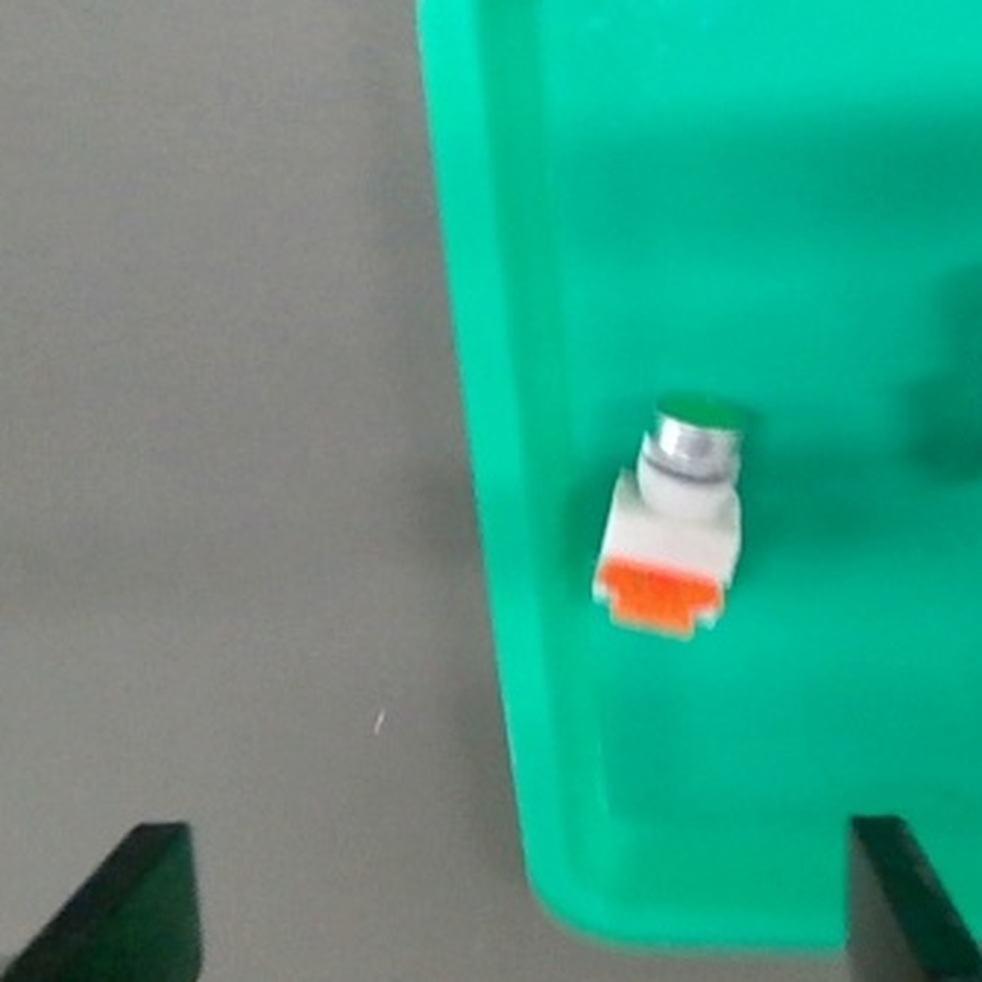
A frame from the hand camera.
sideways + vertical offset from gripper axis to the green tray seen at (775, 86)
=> 6 cm right and 15 cm up to line up with the green tray.
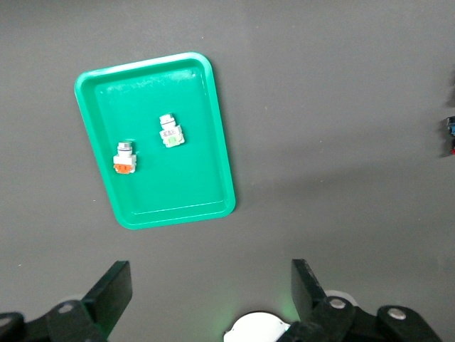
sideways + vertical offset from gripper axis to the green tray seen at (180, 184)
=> 10 cm left and 0 cm up to line up with the green tray.
